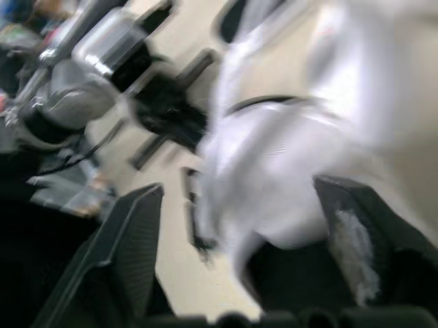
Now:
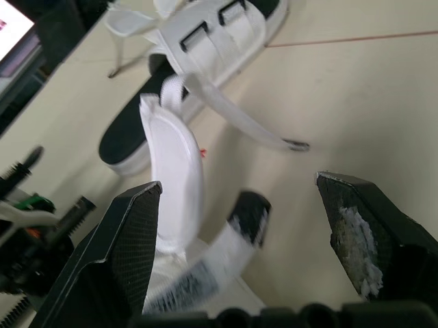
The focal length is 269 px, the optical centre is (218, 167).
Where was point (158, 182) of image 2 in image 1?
on the gripper
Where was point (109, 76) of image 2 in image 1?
out of view
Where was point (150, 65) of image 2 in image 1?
out of view
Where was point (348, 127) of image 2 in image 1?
out of view
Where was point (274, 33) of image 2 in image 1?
out of view
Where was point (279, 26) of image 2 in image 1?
out of view
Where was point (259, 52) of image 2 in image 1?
out of view
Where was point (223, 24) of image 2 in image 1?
out of view
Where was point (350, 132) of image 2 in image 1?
out of view
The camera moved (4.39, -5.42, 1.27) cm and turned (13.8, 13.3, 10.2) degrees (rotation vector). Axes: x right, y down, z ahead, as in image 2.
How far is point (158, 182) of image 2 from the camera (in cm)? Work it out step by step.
In image 1: it moves with the camera, so can't triangulate
Estimated depth ≈ 10.5 cm
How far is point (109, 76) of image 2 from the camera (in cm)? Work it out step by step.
In image 1: out of view, so can't triangulate
Estimated depth ≈ 43.3 cm
